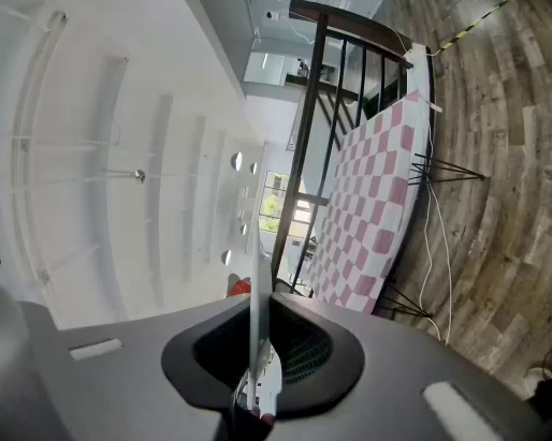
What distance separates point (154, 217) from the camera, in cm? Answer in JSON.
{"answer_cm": 307.3}
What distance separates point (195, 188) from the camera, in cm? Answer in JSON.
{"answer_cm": 436.7}
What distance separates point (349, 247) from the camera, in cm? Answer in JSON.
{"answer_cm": 68.8}
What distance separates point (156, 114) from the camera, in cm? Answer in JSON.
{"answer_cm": 236.0}
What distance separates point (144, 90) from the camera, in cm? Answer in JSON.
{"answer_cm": 183.1}
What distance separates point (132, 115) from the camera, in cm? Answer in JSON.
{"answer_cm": 184.0}
